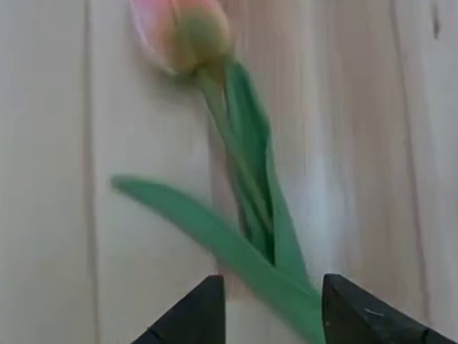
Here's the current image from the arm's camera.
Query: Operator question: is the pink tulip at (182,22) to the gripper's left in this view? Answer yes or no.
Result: Yes.
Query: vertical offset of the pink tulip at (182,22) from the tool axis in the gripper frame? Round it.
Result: Go 7 centimetres up.
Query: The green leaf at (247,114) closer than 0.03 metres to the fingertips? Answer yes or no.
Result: No.
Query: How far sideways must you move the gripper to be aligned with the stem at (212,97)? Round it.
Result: 2 centimetres to the left, more or less.
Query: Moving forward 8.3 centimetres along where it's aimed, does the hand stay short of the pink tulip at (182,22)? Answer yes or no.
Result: No.
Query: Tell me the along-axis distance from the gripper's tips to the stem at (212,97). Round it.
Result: 7 centimetres forward.
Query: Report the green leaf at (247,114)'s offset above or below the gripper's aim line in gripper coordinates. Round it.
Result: Shift 4 centimetres up.
